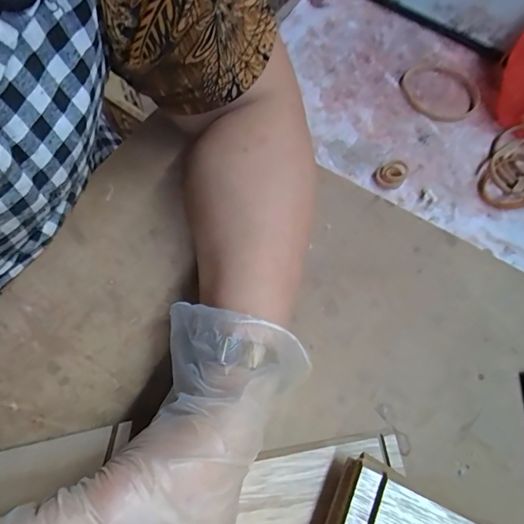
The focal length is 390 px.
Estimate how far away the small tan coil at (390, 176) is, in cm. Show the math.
Edges: (373, 175), (407, 175)
True size ~ 2.7 cm
Size in pixels = 407 - 373 = 34 px
Distance = focal length * true size / size in pixels = 390 * 2.7 / 34 = 31.0 cm
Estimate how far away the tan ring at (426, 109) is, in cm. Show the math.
Edges: (401, 90), (479, 90)
True size ~ 6.8 cm
Size in pixels = 479 - 401 = 78 px
Distance = focal length * true size / size in pixels = 390 * 6.8 / 78 = 34.0 cm
